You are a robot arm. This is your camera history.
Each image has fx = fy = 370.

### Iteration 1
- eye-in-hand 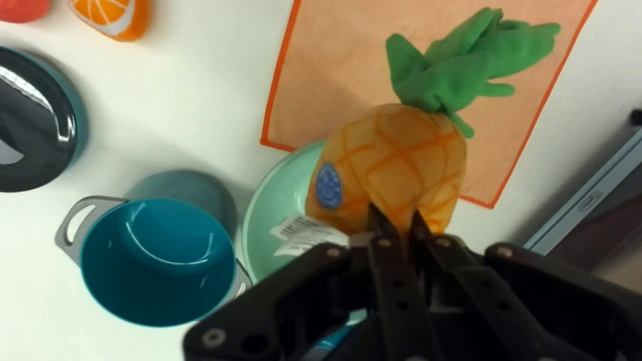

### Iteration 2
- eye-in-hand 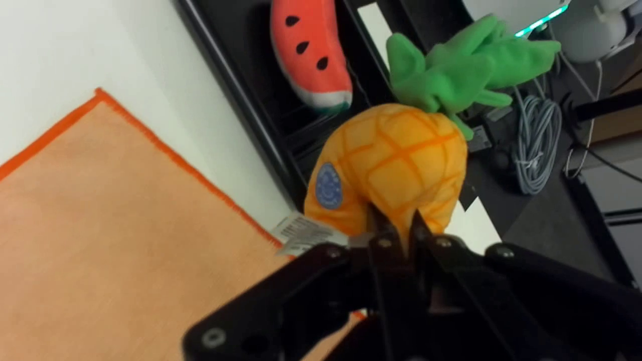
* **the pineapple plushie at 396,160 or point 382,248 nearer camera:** Point 382,248.
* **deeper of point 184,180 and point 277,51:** Point 277,51.
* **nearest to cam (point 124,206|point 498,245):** Point 498,245.
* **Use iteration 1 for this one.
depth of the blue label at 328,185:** 0.173 m.
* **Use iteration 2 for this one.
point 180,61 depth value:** 0.260 m.
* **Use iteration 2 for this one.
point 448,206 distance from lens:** 0.165 m.
